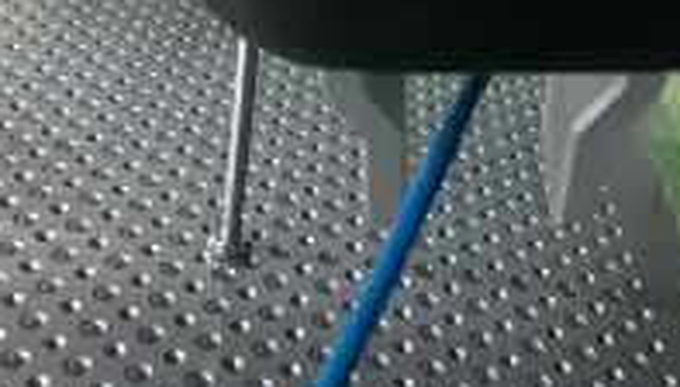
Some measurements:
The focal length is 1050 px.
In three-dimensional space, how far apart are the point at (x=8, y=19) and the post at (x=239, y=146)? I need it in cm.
24.3
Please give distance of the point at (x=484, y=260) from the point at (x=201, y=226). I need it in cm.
12.0
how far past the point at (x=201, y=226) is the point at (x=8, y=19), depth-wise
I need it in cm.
14.2
